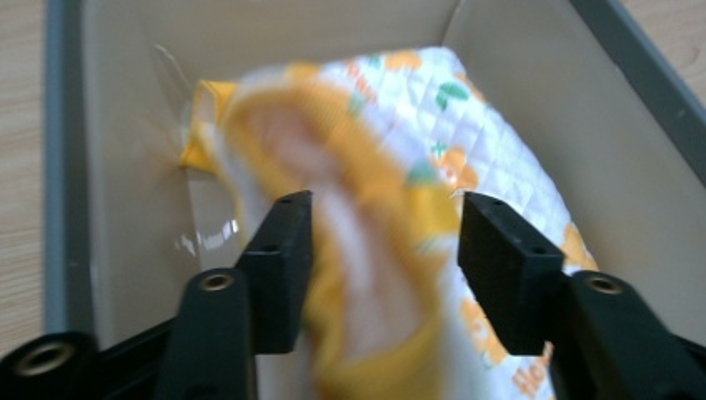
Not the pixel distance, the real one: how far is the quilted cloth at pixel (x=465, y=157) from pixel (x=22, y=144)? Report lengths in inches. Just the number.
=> 8.8
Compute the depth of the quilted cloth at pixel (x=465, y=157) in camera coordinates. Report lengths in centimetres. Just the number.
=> 15.9
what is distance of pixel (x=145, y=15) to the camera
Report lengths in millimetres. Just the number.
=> 156
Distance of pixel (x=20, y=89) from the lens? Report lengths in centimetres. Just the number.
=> 19.8
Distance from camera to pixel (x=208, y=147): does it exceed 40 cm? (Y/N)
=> N.
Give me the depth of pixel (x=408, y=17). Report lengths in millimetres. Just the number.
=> 205
